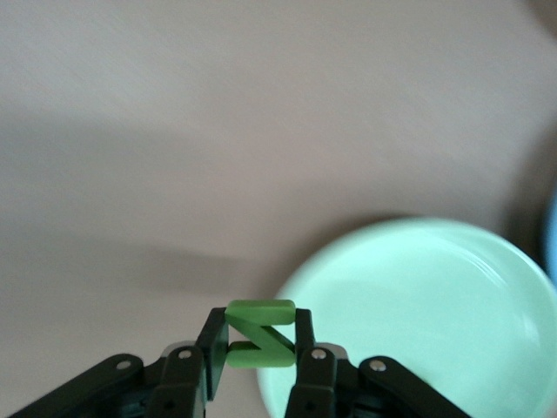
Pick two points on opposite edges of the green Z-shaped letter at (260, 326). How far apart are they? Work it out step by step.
True size ≈ 3.0 cm
Opposite edges: (260, 300), (260, 367)
Apparent size = 367 − 300 = 67 px
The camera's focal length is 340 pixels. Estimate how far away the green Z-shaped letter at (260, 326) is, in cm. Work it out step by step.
Depth = focal length × true size / apparent size = 340 × 3.0 / 67 = 15.2 cm
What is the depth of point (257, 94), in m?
0.208
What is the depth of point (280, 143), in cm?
21.5
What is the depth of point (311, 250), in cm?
23.1
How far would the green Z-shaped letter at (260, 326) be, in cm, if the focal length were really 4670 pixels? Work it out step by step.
Depth = focal length × true size / apparent size = 4670 × 3.0 / 67 = 209.1 cm
